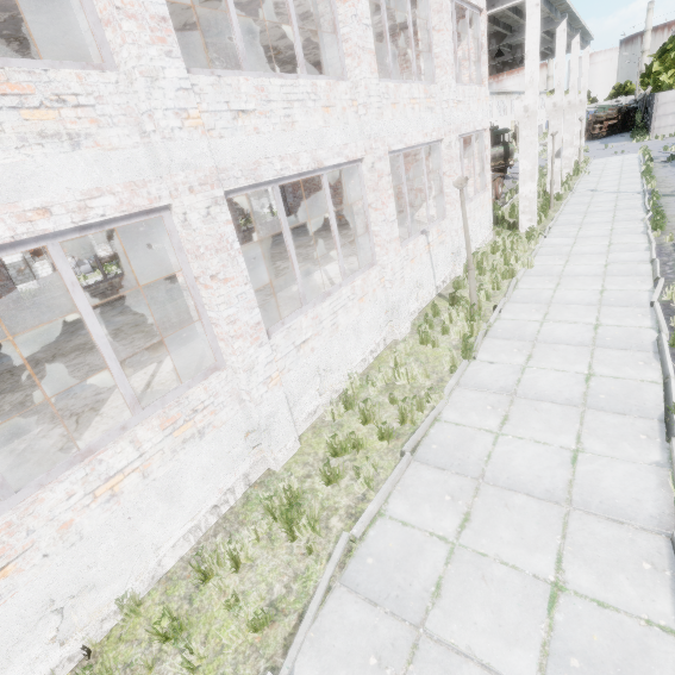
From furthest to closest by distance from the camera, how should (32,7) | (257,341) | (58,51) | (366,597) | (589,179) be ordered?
1. (589,179)
2. (58,51)
3. (32,7)
4. (257,341)
5. (366,597)

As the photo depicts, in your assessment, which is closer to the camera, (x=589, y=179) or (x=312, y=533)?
(x=312, y=533)

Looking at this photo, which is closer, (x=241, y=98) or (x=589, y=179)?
(x=241, y=98)

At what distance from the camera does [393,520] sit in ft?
15.8

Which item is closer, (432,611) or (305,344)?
(432,611)

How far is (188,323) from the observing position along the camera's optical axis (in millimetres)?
9663

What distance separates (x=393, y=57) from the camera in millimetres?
14523

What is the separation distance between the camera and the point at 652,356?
22.0 ft

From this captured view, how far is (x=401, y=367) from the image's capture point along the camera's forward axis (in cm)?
804

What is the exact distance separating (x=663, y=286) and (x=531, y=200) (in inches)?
283

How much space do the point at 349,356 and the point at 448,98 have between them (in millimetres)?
7782

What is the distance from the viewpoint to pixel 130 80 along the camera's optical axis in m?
3.87

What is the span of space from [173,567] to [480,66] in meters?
16.4

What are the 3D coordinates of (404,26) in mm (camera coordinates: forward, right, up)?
(13497, 2367, 11090)

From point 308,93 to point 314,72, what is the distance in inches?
507

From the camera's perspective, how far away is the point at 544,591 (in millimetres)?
3777

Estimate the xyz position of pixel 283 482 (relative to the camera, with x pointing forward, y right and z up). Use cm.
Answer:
(538, -76, -204)

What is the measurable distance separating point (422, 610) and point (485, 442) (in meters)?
2.56

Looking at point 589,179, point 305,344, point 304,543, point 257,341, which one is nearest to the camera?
point 304,543

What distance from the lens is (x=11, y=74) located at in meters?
3.14

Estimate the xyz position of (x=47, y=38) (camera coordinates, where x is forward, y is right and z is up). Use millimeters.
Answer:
(8523, -6591, 6769)

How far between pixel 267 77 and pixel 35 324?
1096cm

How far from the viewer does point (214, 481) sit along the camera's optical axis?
5.26 metres
